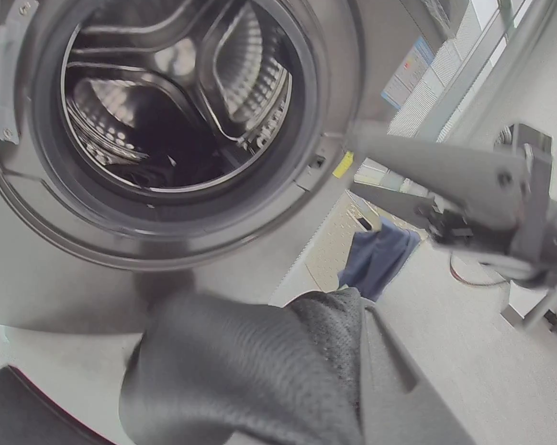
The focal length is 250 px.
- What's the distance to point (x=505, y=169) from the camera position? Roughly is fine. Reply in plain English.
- Approximately 61 millimeters.
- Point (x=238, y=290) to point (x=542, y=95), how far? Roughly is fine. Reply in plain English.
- Around 2722 millimeters.
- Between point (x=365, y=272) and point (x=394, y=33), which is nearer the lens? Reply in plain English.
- Looks like point (x=394, y=33).
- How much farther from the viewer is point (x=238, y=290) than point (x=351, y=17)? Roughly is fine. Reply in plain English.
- The gap is 333 millimeters.
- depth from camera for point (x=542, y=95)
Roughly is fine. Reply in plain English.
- The camera is 1177 millimeters from point (x=542, y=95).
